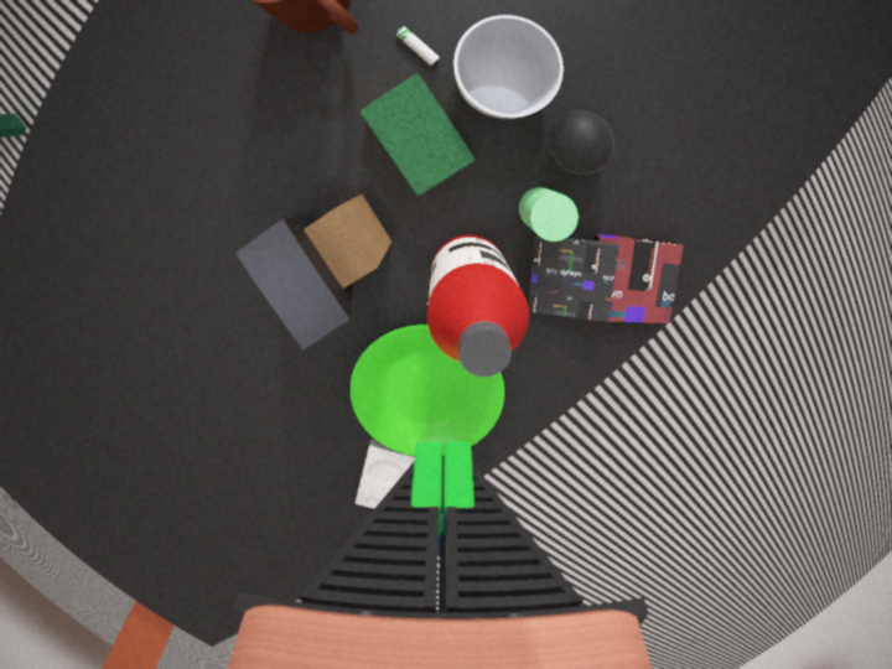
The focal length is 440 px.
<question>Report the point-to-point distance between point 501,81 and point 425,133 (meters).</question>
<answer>0.087 m</answer>
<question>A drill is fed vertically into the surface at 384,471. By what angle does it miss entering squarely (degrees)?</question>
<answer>0 deg</answer>
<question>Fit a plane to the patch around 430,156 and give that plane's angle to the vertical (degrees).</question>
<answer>90 deg</answer>
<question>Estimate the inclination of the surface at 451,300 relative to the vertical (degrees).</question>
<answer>31 deg</answer>
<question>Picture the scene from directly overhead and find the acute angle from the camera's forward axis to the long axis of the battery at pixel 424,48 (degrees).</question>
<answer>44 deg</answer>
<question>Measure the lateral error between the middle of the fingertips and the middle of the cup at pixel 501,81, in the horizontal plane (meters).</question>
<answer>0.183 m</answer>
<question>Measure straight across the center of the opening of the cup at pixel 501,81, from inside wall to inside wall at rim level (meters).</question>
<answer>0.079 m</answer>
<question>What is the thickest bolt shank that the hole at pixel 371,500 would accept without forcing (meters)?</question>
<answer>0.016 m</answer>
